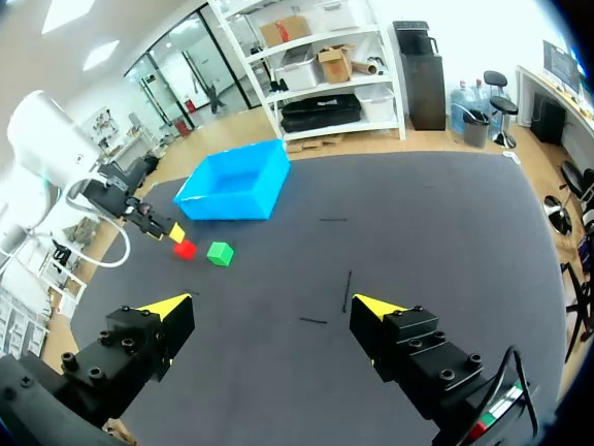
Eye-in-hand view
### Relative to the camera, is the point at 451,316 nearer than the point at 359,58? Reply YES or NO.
YES

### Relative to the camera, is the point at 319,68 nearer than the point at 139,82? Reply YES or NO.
YES

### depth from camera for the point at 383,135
Around 169 centimeters

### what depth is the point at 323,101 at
Around 175 centimeters

